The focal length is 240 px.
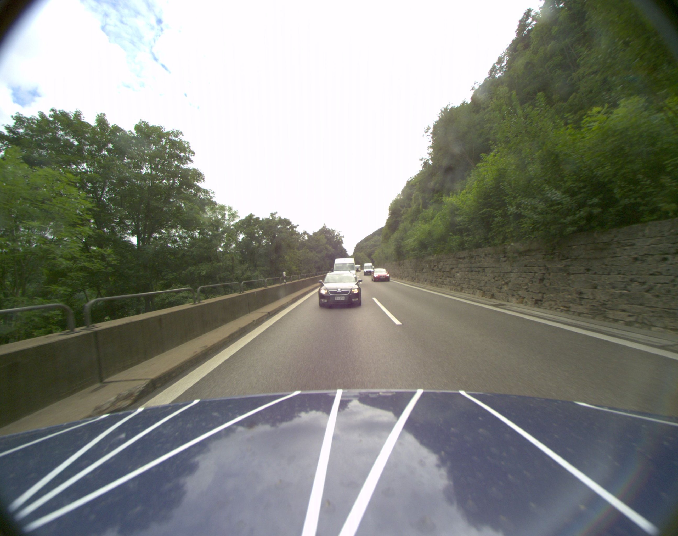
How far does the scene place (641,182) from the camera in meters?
5.33

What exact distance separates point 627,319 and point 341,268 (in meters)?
18.8

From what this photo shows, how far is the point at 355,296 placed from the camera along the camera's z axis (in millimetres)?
10509

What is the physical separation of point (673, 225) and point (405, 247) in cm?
2247

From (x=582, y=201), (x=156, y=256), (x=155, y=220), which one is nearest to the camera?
(x=582, y=201)

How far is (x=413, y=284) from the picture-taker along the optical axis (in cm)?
2112

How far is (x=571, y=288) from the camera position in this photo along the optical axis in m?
6.50

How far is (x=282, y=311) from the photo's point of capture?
9622 millimetres

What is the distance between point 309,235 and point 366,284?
44.0m

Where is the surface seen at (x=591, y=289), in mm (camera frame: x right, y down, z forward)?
(6290, 458, 5953)

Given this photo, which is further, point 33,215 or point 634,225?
point 33,215

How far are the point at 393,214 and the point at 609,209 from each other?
71350 millimetres

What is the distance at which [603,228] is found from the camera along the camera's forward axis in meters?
6.26

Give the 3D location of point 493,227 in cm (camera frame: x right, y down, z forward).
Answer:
(698, -199, 1085)

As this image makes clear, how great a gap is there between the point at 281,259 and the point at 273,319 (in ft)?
79.3

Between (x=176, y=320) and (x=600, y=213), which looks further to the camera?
(x=600, y=213)

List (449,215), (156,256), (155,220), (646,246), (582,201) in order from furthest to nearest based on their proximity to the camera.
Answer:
1. (155,220)
2. (156,256)
3. (449,215)
4. (582,201)
5. (646,246)

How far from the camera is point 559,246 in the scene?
7135 mm

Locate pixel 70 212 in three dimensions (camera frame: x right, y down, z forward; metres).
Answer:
(-9.84, -2.11, 8.69)

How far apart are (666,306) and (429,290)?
11491 millimetres

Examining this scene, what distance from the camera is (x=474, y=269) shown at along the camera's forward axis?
11.7 m

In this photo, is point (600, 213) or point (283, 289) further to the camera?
point (283, 289)

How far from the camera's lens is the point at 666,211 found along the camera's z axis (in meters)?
4.72
